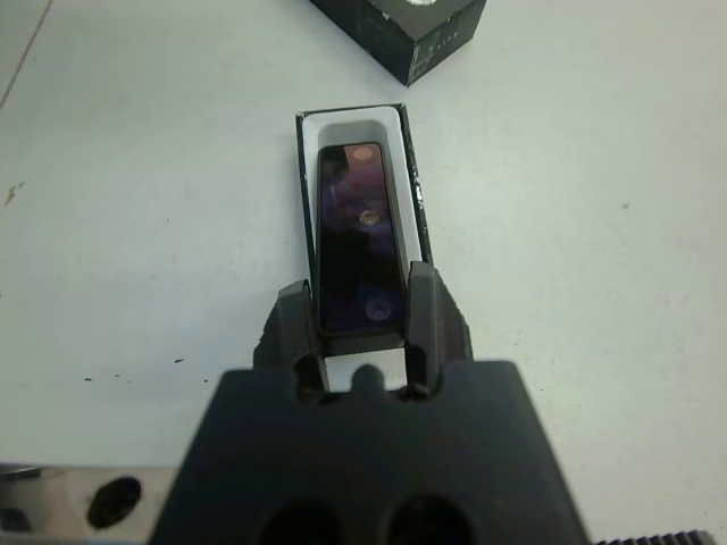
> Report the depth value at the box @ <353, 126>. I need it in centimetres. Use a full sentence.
Relative to the camera, the box @ <353, 126> sits at a depth of 14.6 cm.
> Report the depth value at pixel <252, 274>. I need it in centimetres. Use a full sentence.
Relative to the camera, pixel <252, 274> sits at a depth of 14.9 cm.
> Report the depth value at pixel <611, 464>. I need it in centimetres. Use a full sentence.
Relative to the camera, pixel <611, 464> sits at a depth of 14.2 cm.
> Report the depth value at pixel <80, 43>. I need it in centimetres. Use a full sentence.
Relative to the camera, pixel <80, 43> sits at a depth of 16.8 cm.
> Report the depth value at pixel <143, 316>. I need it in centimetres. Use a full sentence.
Relative to the camera, pixel <143, 316> sits at a depth of 14.1 cm.
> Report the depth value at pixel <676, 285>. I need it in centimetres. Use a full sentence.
Relative to the camera, pixel <676, 285> sits at a depth of 16.2 cm.
